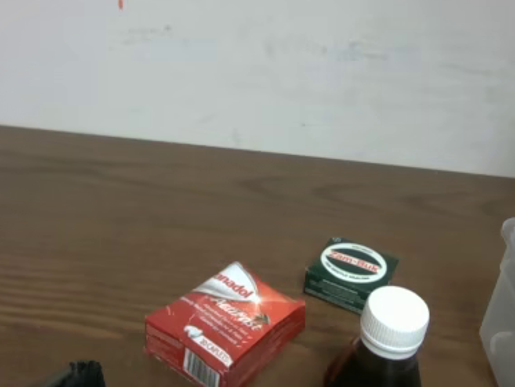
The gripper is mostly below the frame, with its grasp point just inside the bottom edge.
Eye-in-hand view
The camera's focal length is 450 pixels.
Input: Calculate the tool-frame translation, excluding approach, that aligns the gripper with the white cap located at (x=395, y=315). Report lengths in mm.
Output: 40 mm to the right, then 56 mm down
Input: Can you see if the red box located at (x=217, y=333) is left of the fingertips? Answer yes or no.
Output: Yes
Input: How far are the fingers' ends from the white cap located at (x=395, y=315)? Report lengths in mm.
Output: 116 mm
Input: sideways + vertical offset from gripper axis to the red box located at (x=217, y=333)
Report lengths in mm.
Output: 57 mm to the left, then 114 mm down
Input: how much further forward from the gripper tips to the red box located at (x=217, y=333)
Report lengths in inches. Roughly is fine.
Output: 6 in
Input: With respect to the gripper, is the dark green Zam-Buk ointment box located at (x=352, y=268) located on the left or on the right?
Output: Right
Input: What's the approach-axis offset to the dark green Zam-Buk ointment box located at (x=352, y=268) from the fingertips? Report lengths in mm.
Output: 246 mm
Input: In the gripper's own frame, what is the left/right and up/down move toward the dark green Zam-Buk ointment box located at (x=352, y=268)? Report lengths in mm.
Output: 36 mm to the right, then 126 mm down
